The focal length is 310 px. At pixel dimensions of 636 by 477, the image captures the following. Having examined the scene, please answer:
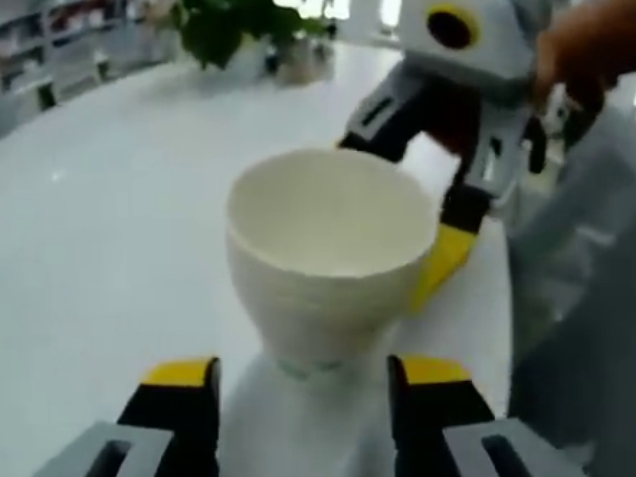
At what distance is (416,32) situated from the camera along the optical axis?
0.436ft

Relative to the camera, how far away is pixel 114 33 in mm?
3146

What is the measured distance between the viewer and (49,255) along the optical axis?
0.214 metres

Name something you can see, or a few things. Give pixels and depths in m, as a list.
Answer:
- paper cups (328, 256): 0.092 m
- white table (49, 249): 0.220 m

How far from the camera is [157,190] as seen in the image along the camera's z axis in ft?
0.987

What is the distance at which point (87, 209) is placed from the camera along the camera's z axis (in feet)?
0.890

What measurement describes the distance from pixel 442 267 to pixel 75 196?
392 mm

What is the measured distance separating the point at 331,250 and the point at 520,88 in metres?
0.139

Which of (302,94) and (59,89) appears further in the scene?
(59,89)

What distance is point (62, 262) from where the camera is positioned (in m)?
0.210

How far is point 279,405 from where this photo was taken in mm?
152

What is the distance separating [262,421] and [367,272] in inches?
4.53

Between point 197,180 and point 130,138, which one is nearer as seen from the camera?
point 197,180

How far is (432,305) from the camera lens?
21.0 centimetres

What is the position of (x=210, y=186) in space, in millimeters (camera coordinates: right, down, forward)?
(-114, -56, 311)

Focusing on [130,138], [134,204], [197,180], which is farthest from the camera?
[130,138]

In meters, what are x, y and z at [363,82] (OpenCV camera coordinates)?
(0.125, -0.408, 0.728)

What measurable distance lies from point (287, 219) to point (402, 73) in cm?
13.7
